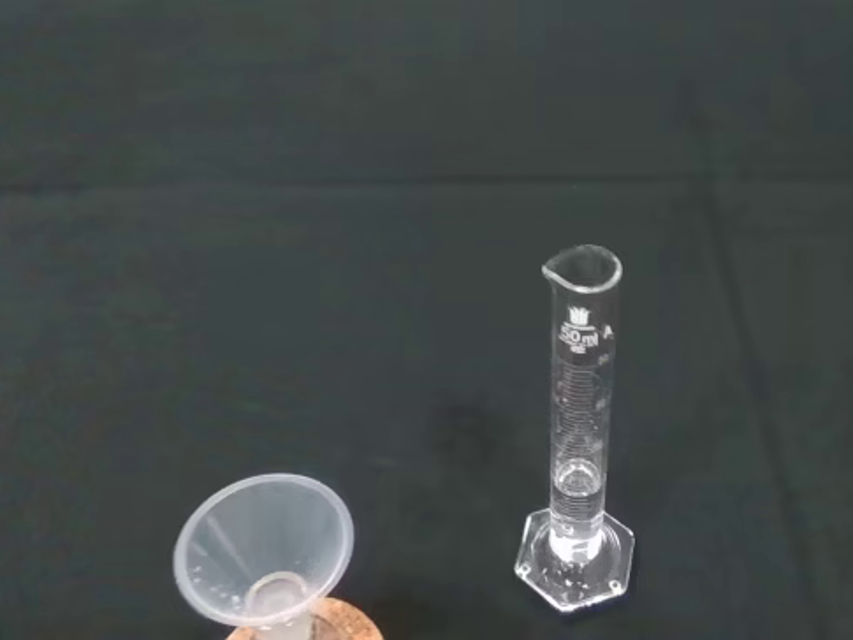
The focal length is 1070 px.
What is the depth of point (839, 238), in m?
0.735
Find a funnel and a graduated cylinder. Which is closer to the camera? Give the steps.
Funnel: at (266, 552), depth ≈ 42.3 cm
Graduated cylinder: at (579, 431), depth ≈ 46.8 cm
Comparison: 42.3 < 46.8
Answer: funnel
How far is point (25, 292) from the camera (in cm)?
68.8
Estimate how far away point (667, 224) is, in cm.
74.5
